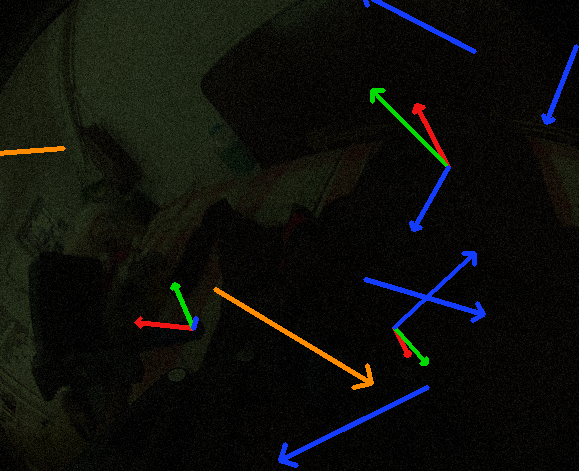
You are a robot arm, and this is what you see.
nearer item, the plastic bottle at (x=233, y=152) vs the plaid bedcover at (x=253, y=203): the plaid bedcover
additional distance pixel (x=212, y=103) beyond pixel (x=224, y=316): 15 cm
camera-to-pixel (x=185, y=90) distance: 37 cm
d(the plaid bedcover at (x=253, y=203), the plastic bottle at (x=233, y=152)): 16 cm
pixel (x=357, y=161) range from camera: 27 cm
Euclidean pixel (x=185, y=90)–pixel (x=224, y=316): 49 cm
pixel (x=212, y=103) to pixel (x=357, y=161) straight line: 32 cm
